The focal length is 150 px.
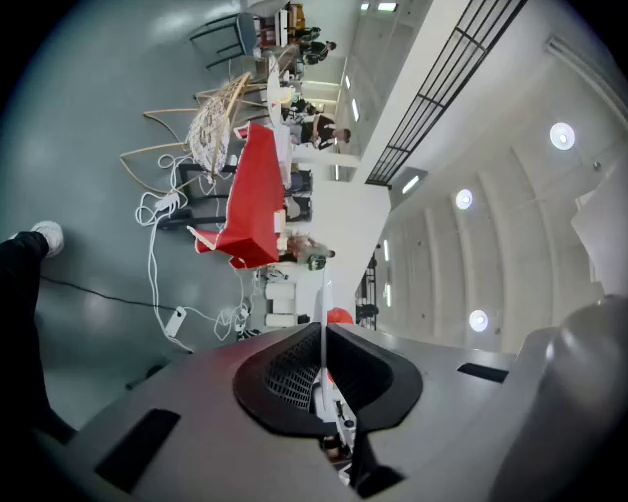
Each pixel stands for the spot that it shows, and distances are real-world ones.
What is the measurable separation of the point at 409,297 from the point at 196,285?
7.484m

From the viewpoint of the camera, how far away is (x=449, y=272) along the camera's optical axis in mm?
4100

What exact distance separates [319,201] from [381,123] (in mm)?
2528

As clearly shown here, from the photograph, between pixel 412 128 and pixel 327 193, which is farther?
pixel 327 193

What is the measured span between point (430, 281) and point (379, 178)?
4343 mm

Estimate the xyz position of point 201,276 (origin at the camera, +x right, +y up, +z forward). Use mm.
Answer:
(-1057, -241, 1236)

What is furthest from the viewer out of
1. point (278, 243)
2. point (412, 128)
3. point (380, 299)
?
point (380, 299)

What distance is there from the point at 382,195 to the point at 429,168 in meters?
1.742

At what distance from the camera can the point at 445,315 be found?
405.9 cm

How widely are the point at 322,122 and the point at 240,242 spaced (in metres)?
2.391

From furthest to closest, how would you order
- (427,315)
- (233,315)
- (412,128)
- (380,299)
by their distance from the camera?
(380,299), (427,315), (412,128), (233,315)

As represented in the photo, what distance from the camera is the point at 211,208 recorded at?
132.1 centimetres

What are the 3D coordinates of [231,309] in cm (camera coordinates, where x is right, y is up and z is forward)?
(-108.1, -76.6, 178.2)

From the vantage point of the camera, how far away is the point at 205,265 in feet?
4.274

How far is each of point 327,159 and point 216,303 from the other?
394.0 cm

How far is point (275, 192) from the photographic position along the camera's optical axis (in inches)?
41.41

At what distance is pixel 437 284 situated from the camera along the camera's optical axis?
15.022 ft

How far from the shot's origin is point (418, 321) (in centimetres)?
526.3

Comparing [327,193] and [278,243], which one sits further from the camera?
[327,193]

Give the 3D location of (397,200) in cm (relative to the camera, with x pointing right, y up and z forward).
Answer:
(366.6, 223.2, 594.1)

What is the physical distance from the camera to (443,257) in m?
4.374

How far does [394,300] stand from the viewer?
280.43 inches

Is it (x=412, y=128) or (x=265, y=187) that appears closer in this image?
(x=265, y=187)
